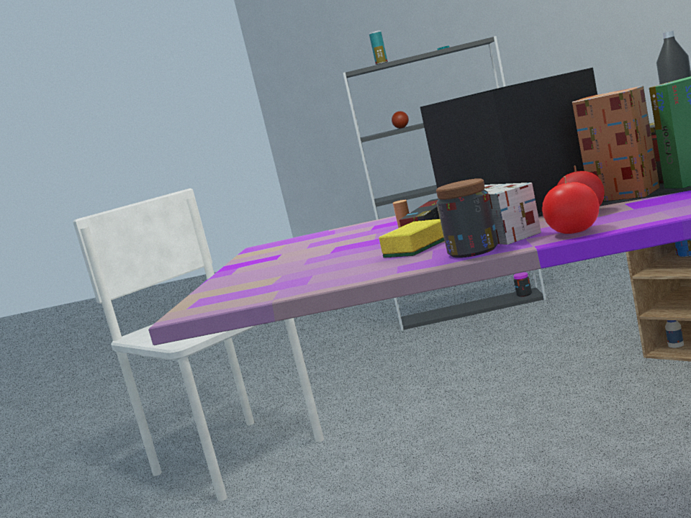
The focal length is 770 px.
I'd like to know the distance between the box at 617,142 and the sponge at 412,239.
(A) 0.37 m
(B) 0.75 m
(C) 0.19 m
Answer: A
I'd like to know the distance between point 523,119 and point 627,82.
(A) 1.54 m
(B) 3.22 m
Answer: B
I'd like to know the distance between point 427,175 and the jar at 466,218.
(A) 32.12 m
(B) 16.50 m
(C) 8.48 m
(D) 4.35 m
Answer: D
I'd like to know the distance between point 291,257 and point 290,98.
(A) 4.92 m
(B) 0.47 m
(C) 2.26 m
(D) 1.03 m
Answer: A
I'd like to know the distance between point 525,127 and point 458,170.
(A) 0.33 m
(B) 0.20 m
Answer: B
